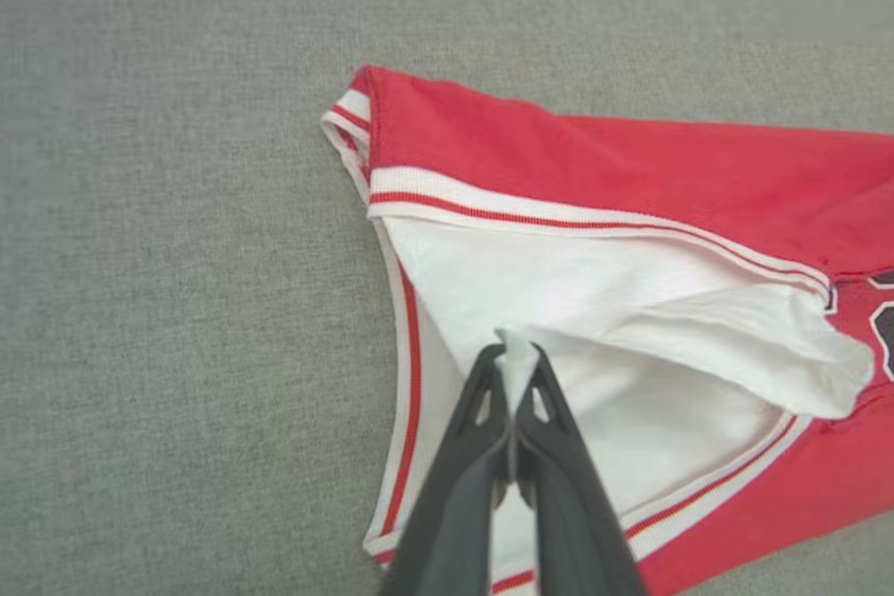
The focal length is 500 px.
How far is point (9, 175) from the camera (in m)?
0.161
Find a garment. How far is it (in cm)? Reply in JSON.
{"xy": [797, 293], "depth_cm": 18.9}
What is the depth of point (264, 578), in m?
0.151
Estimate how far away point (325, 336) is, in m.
0.169
